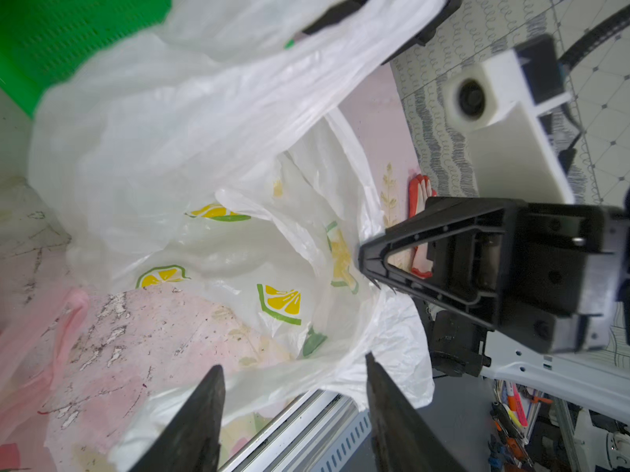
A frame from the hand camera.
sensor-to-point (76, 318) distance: 0.242 m
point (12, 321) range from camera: 0.215 m
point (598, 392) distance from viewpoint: 0.338 m
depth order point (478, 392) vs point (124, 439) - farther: point (478, 392)
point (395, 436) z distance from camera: 0.074 m
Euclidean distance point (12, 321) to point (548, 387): 0.586 m
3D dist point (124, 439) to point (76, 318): 0.122 m
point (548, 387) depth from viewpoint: 0.359 m
